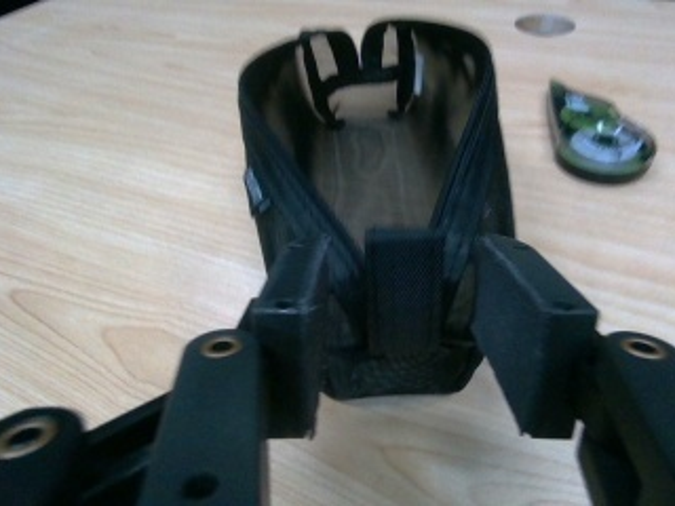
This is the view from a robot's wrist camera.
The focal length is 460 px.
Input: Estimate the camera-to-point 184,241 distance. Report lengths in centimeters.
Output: 23.4
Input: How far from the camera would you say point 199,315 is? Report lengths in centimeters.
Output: 20.0
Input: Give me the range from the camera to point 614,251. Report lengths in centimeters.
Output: 20.2
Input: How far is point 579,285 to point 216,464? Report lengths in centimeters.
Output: 18.3
